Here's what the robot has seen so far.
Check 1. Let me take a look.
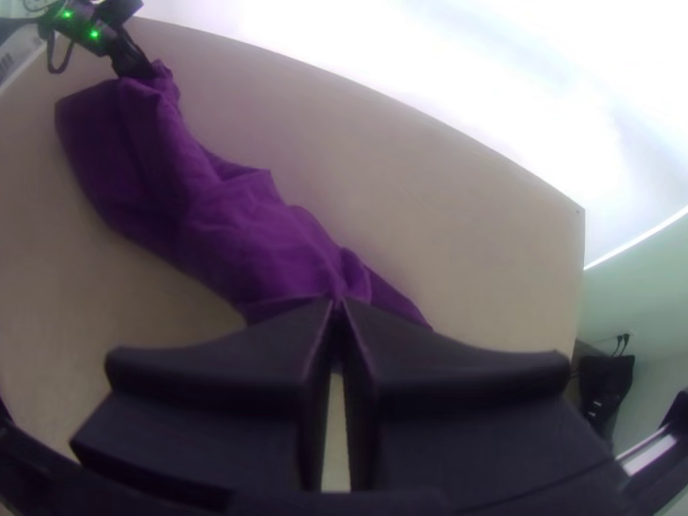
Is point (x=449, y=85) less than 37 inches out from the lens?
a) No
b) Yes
b) Yes
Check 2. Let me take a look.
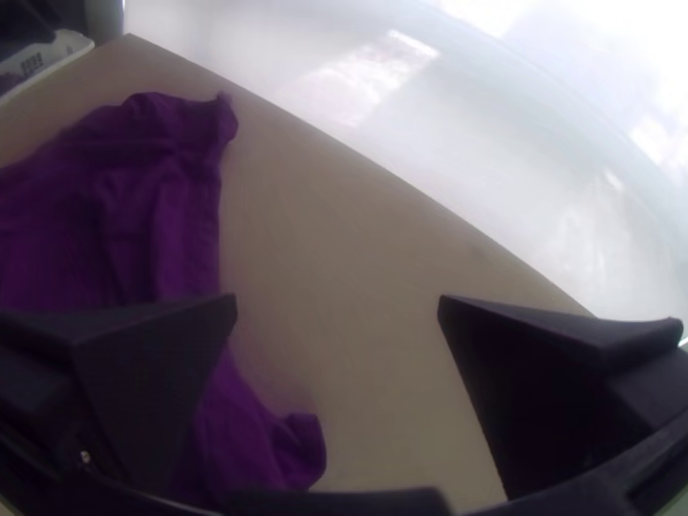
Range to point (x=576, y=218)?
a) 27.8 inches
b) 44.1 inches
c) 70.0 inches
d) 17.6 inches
d) 17.6 inches
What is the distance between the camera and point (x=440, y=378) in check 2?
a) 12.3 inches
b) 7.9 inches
a) 12.3 inches
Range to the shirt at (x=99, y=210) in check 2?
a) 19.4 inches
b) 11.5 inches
b) 11.5 inches
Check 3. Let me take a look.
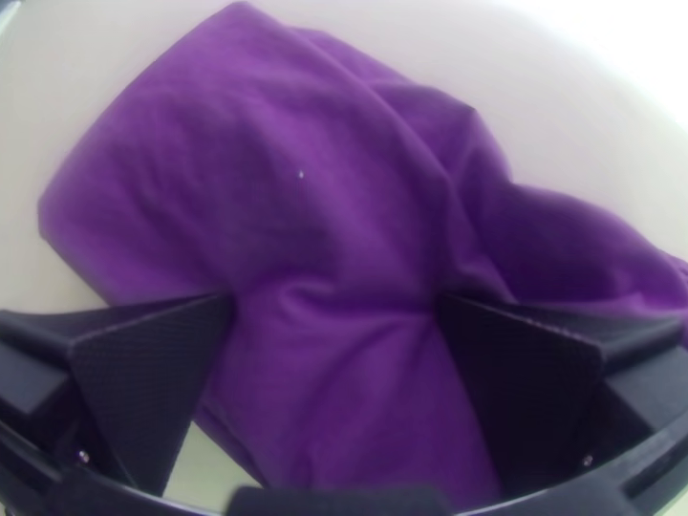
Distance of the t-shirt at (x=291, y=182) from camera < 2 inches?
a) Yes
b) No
b) No
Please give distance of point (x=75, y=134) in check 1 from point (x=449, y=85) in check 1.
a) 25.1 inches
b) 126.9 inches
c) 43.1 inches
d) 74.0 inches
a) 25.1 inches
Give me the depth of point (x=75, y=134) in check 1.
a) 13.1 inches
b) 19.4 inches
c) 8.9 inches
a) 13.1 inches
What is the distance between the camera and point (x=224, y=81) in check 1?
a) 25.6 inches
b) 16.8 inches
b) 16.8 inches
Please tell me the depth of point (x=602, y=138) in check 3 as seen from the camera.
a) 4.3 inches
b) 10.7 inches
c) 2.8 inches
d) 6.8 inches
a) 4.3 inches
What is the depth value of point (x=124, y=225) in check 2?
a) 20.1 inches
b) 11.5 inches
b) 11.5 inches
